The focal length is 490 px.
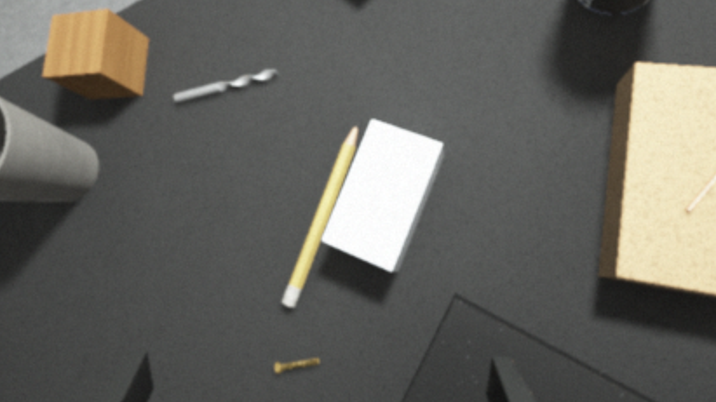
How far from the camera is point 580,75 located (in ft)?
1.120

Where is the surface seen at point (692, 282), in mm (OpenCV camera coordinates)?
(178, 43, 279)

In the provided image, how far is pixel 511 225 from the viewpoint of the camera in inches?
13.29

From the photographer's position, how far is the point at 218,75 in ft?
1.301

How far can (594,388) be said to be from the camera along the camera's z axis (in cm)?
26.2

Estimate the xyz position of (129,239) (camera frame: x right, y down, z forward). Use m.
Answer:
(-0.186, 0.030, 0.392)

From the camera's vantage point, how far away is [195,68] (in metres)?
0.402

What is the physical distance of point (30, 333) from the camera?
0.398 meters

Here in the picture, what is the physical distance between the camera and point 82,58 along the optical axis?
1.187 feet

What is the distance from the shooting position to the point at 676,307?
1.029ft

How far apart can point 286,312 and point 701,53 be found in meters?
0.329

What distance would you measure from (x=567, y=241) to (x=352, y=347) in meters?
0.159
